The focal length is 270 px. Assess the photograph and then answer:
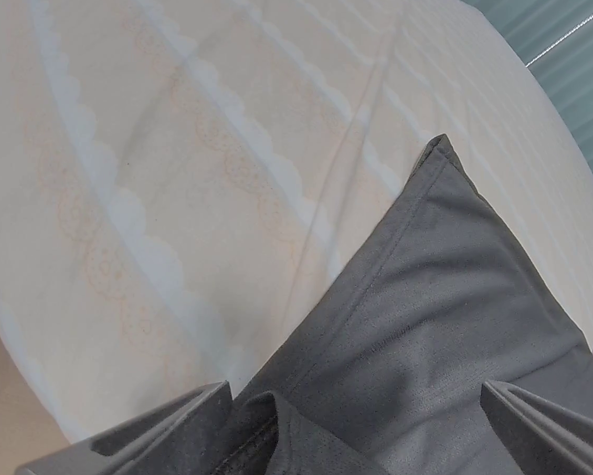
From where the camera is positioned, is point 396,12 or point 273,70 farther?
point 396,12

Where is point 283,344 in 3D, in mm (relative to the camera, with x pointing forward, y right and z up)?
(116, -7, -47)

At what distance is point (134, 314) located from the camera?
0.103m

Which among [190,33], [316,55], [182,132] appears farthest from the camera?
[316,55]

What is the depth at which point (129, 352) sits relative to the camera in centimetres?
9.8

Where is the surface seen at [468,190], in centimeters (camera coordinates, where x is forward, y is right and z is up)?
(18.8, 13.5, 3.9)

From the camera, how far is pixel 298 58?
0.190m

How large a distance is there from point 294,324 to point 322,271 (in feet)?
0.099

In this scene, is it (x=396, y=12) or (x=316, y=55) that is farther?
(x=396, y=12)

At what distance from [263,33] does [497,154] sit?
27.9cm

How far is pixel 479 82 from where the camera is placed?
1.106 feet

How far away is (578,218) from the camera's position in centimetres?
34.6

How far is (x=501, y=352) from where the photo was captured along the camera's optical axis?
0.468 ft

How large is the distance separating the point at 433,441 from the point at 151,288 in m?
0.156

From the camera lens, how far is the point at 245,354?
11.1 centimetres

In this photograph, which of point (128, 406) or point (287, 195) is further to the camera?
point (287, 195)

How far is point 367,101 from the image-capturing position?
0.200 m

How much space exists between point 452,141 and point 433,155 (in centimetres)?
6.5

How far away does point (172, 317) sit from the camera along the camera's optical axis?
0.108m

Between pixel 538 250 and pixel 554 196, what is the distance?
7.33 inches

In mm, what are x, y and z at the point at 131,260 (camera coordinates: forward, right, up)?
(109, -70, -9)

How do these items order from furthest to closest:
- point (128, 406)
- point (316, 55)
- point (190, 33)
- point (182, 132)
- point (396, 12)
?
point (396, 12)
point (316, 55)
point (190, 33)
point (182, 132)
point (128, 406)

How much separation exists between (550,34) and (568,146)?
0.797m
